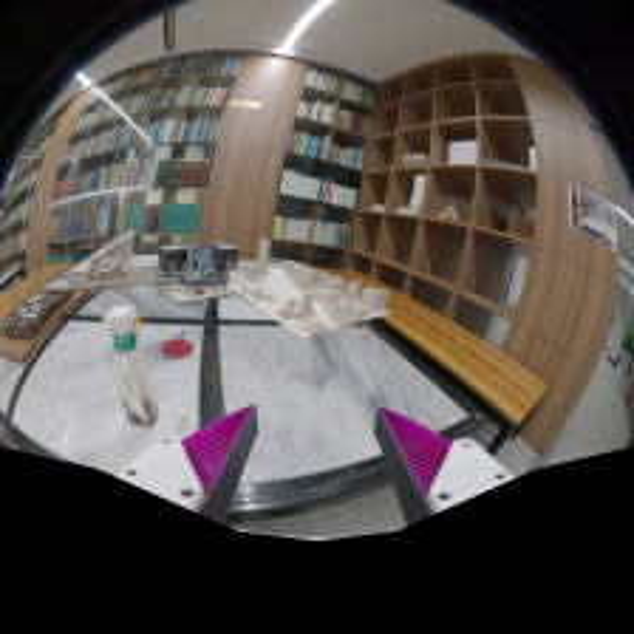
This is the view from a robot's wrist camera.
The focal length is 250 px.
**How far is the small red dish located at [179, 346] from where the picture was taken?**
0.57 meters.

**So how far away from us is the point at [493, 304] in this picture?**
1.43 meters.

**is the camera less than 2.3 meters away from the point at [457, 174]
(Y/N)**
Y.

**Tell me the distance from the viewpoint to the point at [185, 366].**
0.51 meters.

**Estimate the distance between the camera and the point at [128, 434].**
0.28 meters.

